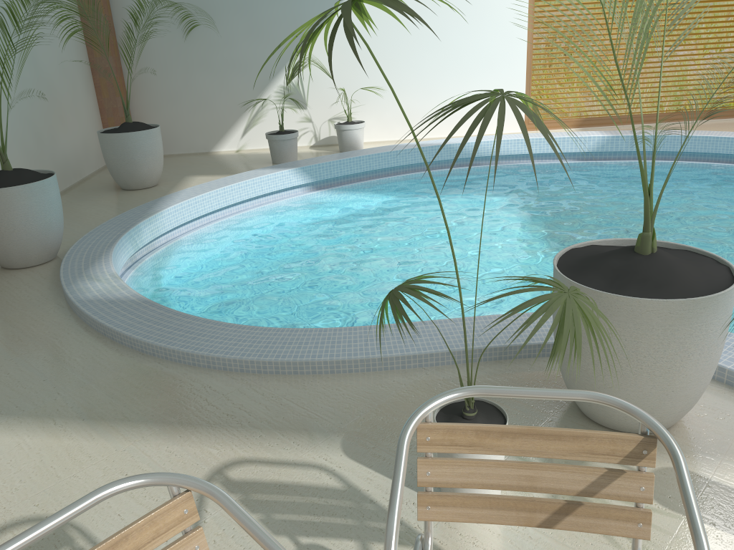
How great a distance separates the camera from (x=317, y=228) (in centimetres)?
620

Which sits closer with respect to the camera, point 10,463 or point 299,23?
point 10,463

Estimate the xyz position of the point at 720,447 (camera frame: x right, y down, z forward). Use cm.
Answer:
(135, 66, 242)

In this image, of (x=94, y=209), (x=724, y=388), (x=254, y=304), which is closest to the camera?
(x=724, y=388)

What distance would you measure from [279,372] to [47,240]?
2677 millimetres

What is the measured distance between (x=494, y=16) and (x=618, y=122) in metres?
2.40

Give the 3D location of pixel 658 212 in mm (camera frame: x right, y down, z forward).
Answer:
(2777, -598, 6058)

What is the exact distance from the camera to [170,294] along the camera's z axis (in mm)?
4827

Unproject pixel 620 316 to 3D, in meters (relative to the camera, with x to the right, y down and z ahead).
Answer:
(0.89, 0.15, 2.24)

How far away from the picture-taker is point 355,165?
25.4 ft

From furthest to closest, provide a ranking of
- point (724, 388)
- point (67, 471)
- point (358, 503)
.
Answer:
point (724, 388) → point (67, 471) → point (358, 503)

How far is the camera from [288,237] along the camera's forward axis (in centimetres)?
598

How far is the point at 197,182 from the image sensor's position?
720cm

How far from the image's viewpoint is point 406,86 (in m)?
8.66

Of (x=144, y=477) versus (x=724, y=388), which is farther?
(x=724, y=388)

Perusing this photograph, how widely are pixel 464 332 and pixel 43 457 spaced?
1.82 meters

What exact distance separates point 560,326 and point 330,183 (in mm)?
6193

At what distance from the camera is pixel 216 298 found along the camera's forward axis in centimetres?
470

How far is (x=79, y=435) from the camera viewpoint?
2.73m

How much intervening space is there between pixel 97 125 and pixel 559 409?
7419 millimetres

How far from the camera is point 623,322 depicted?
224 centimetres

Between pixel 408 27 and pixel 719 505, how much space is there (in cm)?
747

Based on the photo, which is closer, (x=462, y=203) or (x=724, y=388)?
(x=724, y=388)
